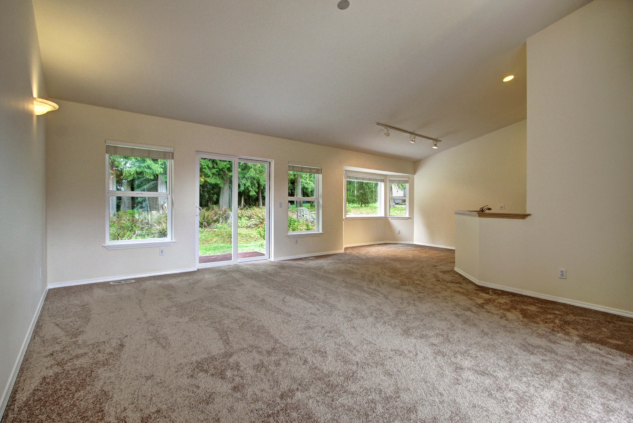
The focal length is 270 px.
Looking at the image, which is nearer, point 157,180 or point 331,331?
point 331,331

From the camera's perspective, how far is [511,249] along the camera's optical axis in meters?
3.45

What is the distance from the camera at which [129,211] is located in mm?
4102

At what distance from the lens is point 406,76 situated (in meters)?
3.55

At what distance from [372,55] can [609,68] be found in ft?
8.01

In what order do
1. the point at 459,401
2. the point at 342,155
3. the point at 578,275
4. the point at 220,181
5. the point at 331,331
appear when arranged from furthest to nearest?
1. the point at 342,155
2. the point at 220,181
3. the point at 578,275
4. the point at 331,331
5. the point at 459,401

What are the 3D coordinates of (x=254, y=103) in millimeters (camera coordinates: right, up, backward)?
(-928, 1618, -3992)

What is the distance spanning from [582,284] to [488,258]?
3.07ft

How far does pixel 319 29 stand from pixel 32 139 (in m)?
2.96

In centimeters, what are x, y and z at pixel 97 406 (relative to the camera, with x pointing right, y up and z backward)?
(-120, -106, -145)

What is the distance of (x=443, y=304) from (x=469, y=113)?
383 cm

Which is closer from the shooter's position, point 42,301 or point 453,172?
point 42,301

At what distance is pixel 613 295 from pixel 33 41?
6127mm

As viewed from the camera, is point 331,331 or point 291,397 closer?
point 291,397

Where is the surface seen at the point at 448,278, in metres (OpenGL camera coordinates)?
(2.05, -1.04, -4.12)

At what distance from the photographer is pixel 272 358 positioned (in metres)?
1.91

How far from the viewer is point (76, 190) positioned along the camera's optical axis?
3.68 meters

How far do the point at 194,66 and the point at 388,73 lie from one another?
7.89 feet

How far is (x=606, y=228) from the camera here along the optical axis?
2.79m

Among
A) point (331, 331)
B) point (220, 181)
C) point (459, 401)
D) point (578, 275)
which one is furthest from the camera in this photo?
point (220, 181)

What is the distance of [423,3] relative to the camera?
245 cm

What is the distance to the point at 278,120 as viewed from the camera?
461 cm

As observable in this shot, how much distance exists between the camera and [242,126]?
479 centimetres
